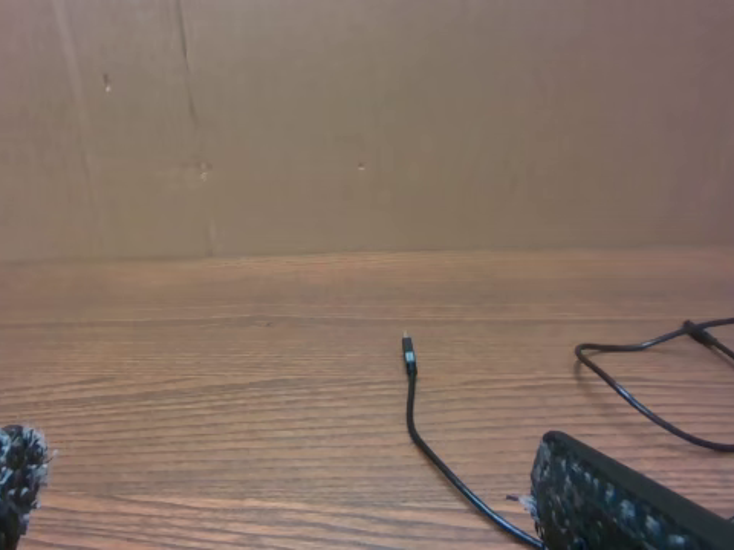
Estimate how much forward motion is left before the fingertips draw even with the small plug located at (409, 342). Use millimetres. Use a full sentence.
Ignoring sideways offset, the small plug located at (409, 342) is ahead of the fingertips along the gripper's pointing direction by 297 mm.
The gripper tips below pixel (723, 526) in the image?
No.
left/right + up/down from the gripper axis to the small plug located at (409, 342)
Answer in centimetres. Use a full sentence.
To center the small plug located at (409, 342) on the tool axis, the gripper moves 9.8 cm to the right and 16.4 cm down.
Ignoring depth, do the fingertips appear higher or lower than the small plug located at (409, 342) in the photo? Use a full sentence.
In the photo, the fingertips appear lower than the small plug located at (409, 342).
